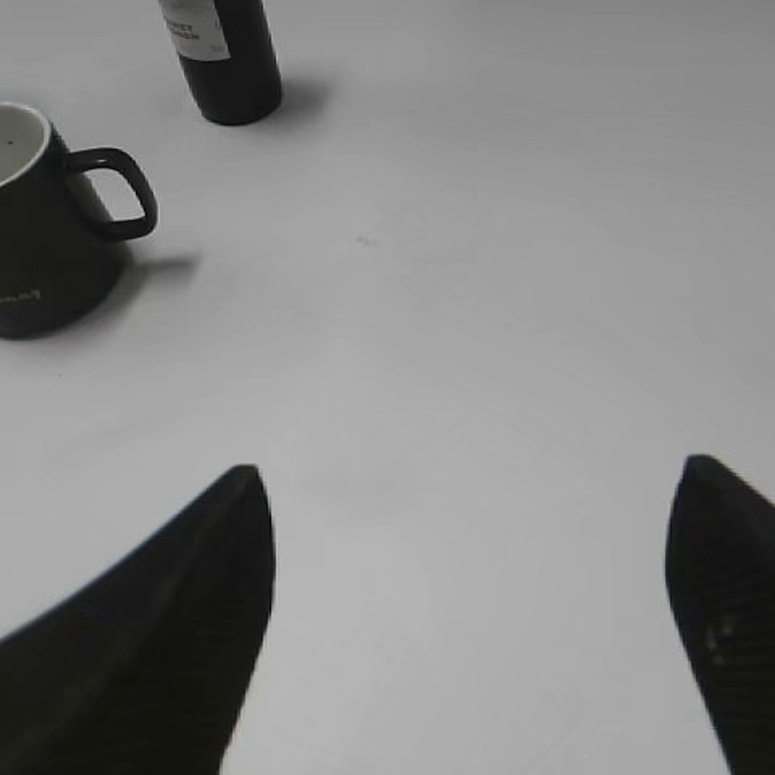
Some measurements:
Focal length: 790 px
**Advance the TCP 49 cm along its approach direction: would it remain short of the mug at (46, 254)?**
No.

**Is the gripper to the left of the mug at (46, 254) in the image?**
No.

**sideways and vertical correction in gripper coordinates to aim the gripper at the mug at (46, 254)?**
Left: 20.4 cm and down: 4.2 cm.

